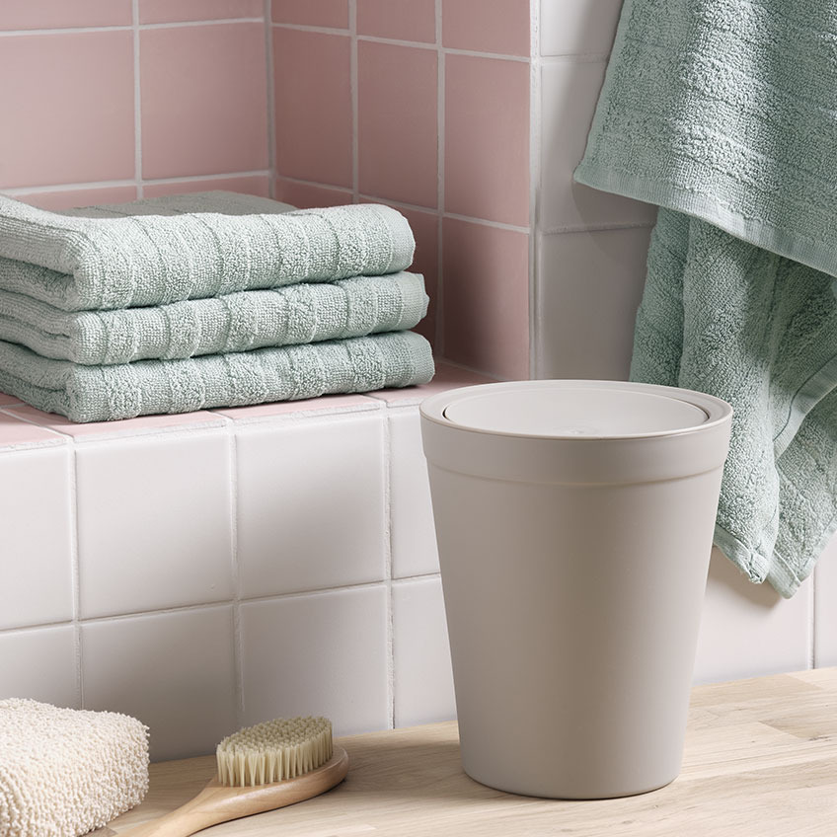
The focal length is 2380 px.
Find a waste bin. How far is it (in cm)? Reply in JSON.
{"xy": [574, 575], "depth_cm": 142.3}
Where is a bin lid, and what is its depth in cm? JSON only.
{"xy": [576, 410], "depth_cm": 151.7}
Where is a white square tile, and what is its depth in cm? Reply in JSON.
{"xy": [154, 522], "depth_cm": 151.9}
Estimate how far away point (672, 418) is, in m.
1.485
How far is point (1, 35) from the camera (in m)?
1.775
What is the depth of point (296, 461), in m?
1.555
